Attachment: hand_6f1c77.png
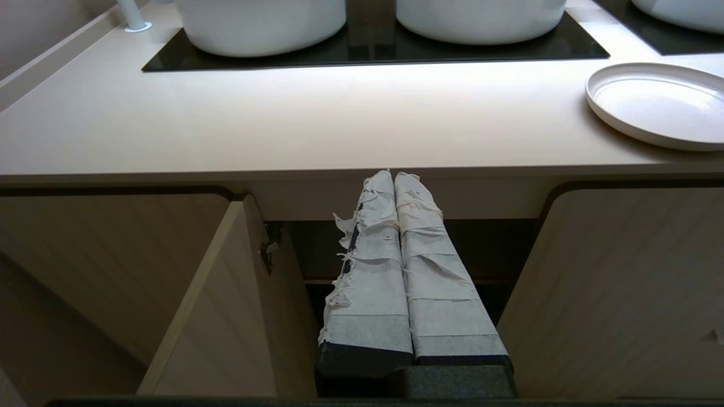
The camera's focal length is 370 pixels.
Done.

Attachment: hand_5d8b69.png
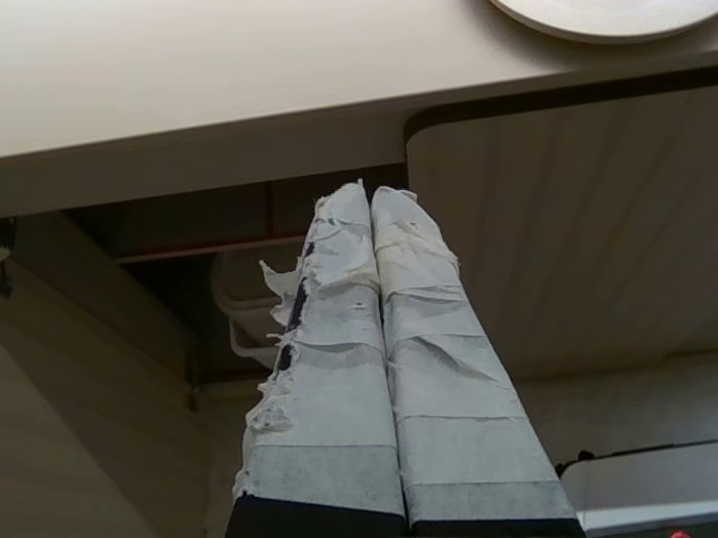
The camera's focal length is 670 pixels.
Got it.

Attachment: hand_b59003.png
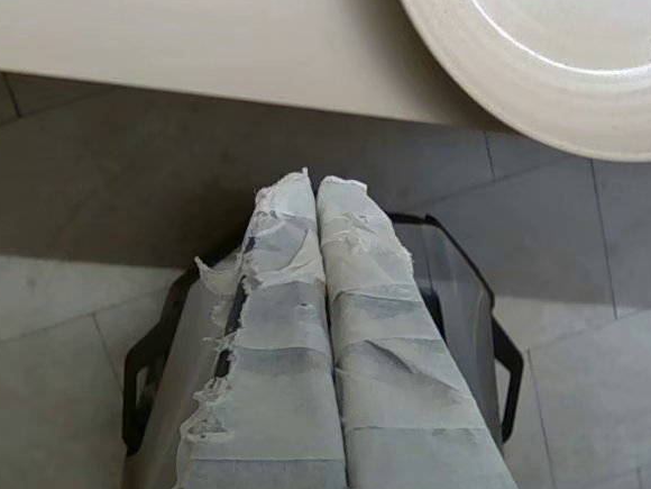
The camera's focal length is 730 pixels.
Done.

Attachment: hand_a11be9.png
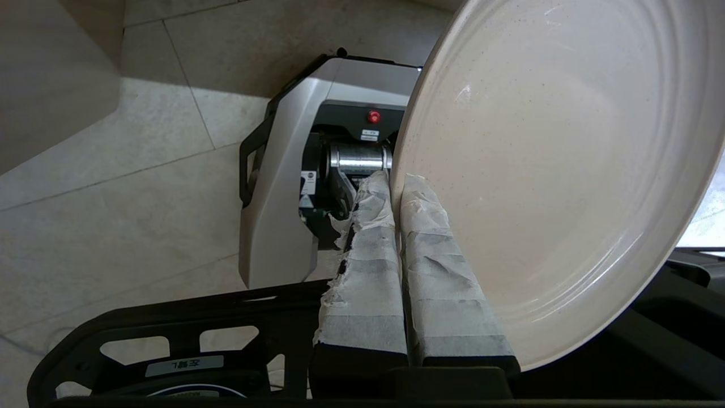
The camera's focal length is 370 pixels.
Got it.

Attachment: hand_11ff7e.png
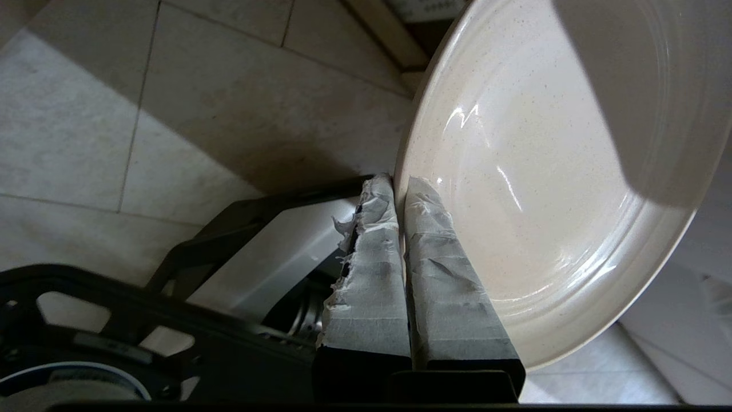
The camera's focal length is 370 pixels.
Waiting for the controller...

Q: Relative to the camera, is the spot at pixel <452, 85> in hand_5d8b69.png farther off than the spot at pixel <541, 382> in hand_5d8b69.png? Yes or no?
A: no
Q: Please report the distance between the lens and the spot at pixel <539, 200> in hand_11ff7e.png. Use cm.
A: 20 cm from the camera.
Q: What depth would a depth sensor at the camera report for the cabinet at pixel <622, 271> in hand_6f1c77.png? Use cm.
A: Looks like 57 cm.
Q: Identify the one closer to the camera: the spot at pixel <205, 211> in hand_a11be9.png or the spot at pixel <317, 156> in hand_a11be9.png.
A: Closer: the spot at pixel <317, 156> in hand_a11be9.png
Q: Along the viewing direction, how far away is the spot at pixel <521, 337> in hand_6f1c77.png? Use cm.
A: The depth is 75 cm.
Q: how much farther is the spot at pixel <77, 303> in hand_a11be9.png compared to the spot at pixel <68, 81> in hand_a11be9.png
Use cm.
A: Roughly 48 cm.
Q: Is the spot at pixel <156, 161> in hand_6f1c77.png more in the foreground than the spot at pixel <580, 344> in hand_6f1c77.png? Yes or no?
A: yes
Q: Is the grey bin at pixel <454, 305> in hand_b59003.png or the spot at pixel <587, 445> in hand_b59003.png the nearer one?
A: The grey bin at pixel <454, 305> in hand_b59003.png is nearer.
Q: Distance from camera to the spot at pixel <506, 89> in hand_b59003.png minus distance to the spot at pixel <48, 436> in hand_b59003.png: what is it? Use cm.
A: Approximately -94 cm.
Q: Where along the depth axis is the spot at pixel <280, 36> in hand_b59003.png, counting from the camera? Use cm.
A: The spot at pixel <280, 36> in hand_b59003.png sits about 25 cm away.
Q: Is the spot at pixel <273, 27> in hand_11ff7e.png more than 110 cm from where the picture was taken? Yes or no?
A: no
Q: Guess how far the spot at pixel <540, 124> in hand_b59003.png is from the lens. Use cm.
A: About 25 cm from the camera.
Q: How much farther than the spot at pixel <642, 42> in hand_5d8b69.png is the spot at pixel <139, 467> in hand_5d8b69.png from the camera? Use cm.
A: It's 46 cm deeper.
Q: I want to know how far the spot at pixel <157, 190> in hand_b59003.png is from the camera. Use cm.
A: I'd say 114 cm.
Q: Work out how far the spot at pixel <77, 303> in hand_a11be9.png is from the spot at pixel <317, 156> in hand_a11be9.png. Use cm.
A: ~84 cm
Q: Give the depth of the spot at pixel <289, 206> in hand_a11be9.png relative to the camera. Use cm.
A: Somewhere near 89 cm.
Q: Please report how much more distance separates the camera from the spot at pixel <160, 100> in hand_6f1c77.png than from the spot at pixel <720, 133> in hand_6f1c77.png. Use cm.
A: 13 cm farther.
